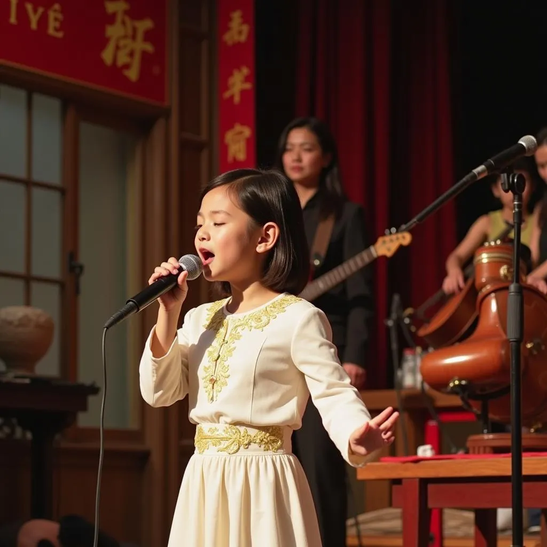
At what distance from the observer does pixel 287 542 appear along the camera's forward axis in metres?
3.25

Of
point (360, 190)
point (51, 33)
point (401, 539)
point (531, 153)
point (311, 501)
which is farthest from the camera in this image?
point (360, 190)

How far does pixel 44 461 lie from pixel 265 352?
381 cm

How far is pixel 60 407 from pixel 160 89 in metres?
2.58

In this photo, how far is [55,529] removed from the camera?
602cm

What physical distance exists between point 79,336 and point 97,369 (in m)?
0.20

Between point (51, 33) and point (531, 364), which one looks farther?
point (51, 33)

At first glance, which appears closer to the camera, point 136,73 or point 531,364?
point 531,364

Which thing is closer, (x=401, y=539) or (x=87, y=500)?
(x=401, y=539)

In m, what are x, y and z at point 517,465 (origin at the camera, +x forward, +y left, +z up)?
(3.87, -0.46, -0.36)

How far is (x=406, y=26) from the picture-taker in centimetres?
1015

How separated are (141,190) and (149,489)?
136cm

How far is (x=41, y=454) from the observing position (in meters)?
7.06

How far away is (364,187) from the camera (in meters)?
9.72

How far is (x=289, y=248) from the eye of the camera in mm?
3561

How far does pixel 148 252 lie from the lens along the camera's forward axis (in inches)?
357

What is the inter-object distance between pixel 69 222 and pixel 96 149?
0.64 m

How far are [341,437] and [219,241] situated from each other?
49cm

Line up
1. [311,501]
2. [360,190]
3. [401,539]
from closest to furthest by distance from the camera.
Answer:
[311,501]
[401,539]
[360,190]

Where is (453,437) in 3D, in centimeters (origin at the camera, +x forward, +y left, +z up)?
(830, -72, -66)

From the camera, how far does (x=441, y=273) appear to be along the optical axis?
986 centimetres

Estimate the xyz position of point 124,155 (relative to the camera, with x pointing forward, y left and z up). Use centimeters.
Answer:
(930, 67, 53)

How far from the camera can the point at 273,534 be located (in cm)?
320
